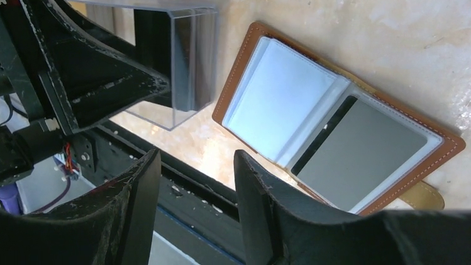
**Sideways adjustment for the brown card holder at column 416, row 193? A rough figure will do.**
right by 15 centimetres

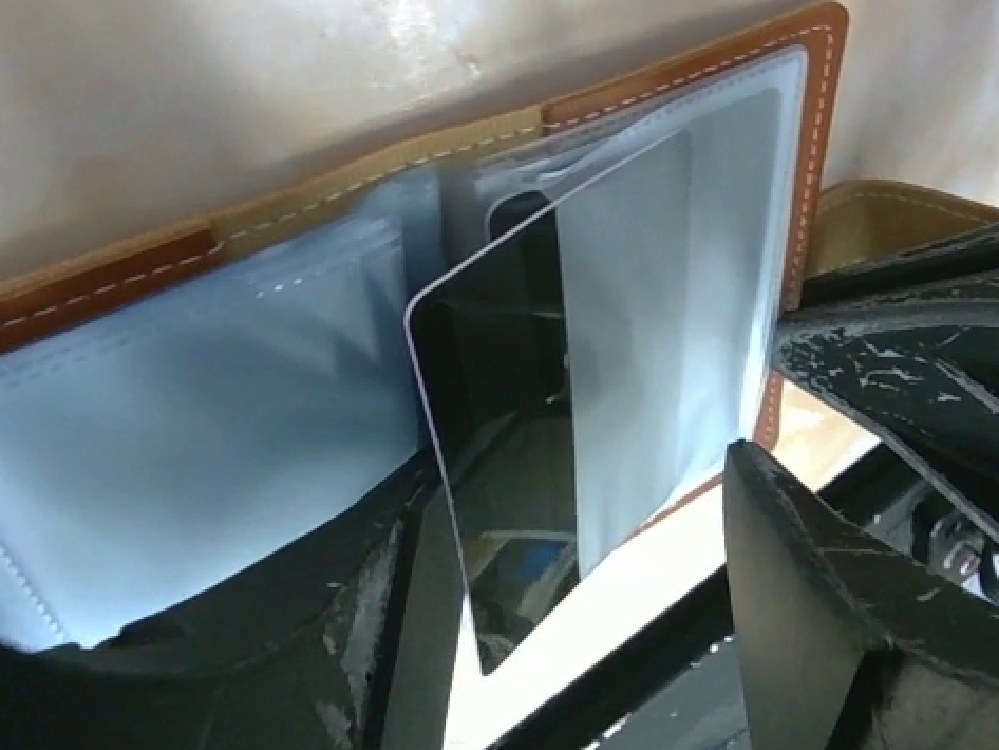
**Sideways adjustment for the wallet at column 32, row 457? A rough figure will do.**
left by 6 centimetres

